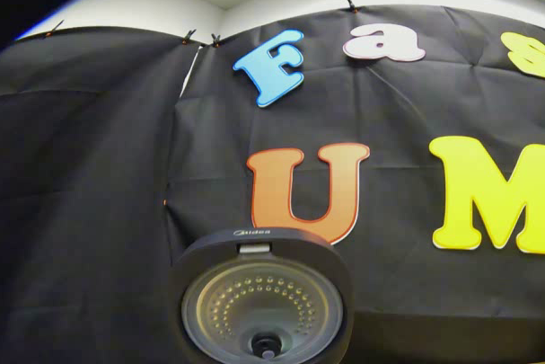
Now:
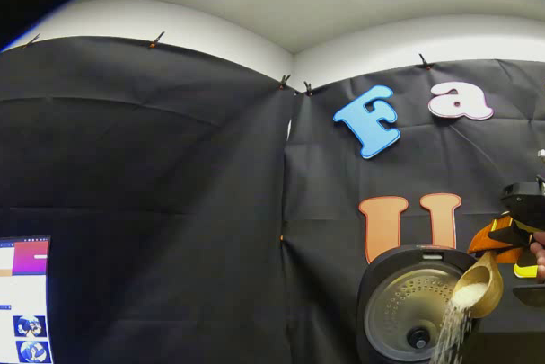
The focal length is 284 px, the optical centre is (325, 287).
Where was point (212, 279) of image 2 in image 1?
[90, 260]
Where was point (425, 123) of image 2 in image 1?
[336, 66]
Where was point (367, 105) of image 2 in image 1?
[272, 50]
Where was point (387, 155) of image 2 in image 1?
[286, 103]
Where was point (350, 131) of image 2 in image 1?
[249, 79]
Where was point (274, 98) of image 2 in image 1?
[172, 54]
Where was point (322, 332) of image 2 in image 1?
hidden
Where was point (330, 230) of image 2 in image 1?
[214, 190]
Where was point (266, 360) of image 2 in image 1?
[158, 340]
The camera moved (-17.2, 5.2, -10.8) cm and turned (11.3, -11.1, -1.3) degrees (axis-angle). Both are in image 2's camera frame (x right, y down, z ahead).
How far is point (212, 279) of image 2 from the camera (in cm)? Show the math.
In image 1: (90, 260)
Lens distortion: too large to triangulate
Depth ≈ 78.3 cm
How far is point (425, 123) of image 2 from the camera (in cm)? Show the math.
In image 1: (336, 66)
Lens distortion: too large to triangulate
Depth ≈ 77.0 cm
